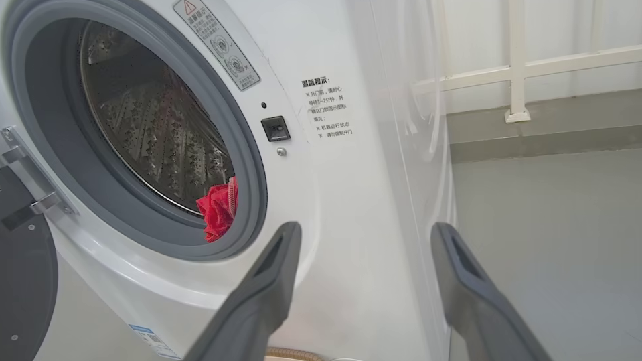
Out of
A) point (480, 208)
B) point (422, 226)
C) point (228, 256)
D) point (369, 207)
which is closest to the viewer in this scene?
point (369, 207)

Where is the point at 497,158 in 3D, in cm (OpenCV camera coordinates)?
(49.7, -6.2, 87.7)

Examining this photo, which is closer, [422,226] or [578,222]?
[422,226]

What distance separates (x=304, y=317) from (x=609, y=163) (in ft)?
2.854

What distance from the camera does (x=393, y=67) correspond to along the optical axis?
10.77 inches

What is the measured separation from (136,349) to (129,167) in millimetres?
469

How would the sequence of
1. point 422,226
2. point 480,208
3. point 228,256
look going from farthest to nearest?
point 480,208 > point 228,256 > point 422,226

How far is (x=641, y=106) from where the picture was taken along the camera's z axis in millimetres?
784

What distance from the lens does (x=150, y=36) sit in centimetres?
27.4

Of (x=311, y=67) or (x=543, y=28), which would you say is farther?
(x=543, y=28)

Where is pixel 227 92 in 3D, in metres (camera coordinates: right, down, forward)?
(-0.077, -0.074, 0.284)

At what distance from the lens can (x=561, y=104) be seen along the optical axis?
2.930ft

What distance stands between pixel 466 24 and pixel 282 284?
0.963 metres

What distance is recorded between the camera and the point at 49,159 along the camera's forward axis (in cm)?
43.7

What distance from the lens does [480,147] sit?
874 millimetres

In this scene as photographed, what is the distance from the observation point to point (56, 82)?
0.408m

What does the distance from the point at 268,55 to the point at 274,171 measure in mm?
112

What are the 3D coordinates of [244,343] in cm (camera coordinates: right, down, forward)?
(-1.4, 3.1, 6.3)

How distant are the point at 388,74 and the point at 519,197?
0.678 m

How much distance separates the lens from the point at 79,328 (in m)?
0.875

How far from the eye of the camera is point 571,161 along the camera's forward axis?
2.681 ft

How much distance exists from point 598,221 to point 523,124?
34.1 centimetres

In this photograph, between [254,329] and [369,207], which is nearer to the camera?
[254,329]
